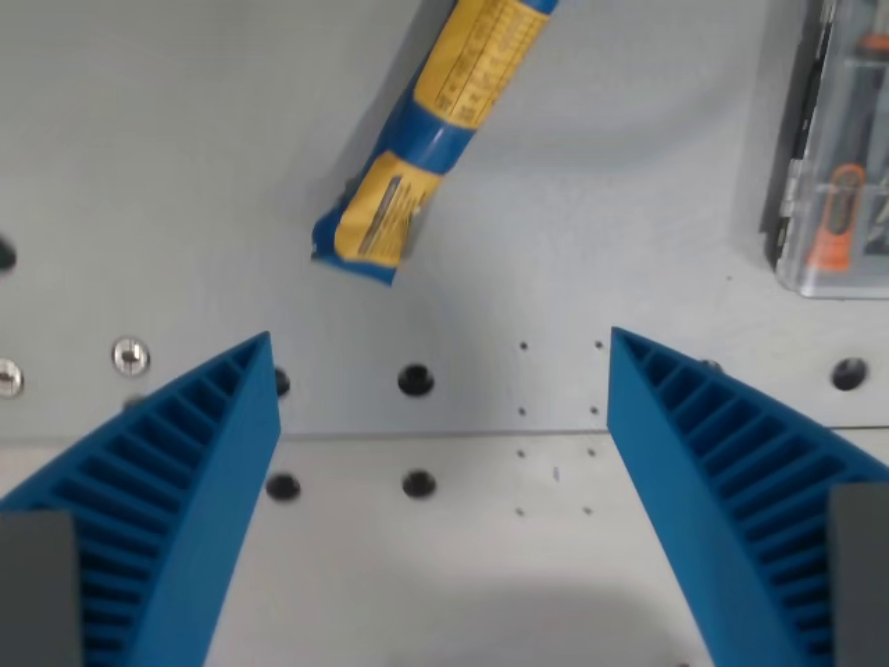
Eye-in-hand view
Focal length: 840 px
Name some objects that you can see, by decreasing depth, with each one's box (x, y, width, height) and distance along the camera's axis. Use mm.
clear plastic toolbox: [775, 0, 114, 299]; 366 mm
blue and yellow packet: [313, 0, 245, 283]; 311 mm

